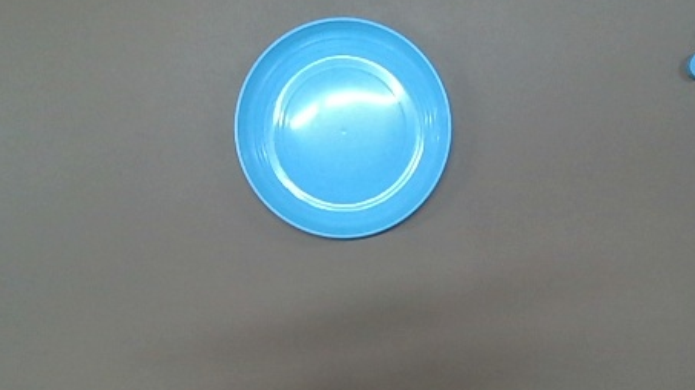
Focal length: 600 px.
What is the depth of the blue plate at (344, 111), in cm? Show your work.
Physical size ≈ 19.7 cm
Edge pixels: (342, 19), (342, 237)
Apparent size = 237 − 19 = 218 px
Distance from the camera = focal length × physical size ÷ apparent size = 600 × 19.7 ÷ 218 = 54.2 cm
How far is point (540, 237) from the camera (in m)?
0.572
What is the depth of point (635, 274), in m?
0.575
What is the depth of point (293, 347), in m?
0.586
